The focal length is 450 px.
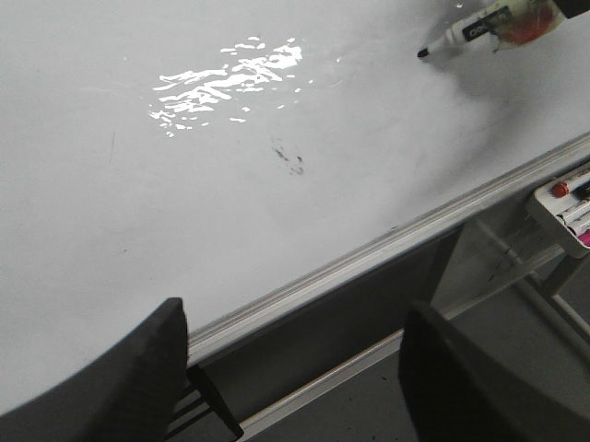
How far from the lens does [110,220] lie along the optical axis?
0.836ft

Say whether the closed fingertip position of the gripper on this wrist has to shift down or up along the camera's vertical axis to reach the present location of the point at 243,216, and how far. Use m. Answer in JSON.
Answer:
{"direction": "up", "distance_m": 0.024}

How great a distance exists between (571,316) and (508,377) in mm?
1259

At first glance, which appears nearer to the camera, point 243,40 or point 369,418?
point 243,40

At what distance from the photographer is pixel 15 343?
0.820 feet

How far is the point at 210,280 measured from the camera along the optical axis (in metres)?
0.285

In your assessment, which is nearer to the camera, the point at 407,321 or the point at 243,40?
the point at 407,321

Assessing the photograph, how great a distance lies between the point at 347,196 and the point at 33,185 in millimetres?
185

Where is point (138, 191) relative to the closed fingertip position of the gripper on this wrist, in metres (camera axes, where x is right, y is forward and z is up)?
(-0.088, 0.141, 0.040)

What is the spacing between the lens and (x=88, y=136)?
24.2 centimetres

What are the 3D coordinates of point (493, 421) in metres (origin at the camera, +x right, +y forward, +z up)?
(0.029, 0.068, -0.032)

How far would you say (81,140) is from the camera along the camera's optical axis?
241 mm

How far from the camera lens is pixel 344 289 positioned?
1.100 feet

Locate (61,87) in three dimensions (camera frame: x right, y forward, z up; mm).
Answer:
(-119, 233, 59)

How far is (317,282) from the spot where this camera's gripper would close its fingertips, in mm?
196

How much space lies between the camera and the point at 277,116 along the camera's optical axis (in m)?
0.278

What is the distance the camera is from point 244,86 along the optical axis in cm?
26.7

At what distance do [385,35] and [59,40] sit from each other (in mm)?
188

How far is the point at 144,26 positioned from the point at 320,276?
18.7 cm

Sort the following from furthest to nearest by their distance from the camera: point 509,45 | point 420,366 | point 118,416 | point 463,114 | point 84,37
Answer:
point 463,114, point 509,45, point 84,37, point 420,366, point 118,416

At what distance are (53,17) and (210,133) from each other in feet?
0.312

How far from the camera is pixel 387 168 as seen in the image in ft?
1.033

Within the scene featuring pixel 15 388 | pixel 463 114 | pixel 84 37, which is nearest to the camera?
pixel 84 37

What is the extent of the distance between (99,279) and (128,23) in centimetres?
14.1

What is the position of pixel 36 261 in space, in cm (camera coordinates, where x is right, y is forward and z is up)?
(-13.9, 24.5, -3.2)

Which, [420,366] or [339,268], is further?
[339,268]

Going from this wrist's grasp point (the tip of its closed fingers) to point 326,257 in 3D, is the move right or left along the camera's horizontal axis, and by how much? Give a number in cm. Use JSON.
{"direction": "right", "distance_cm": 2.2}
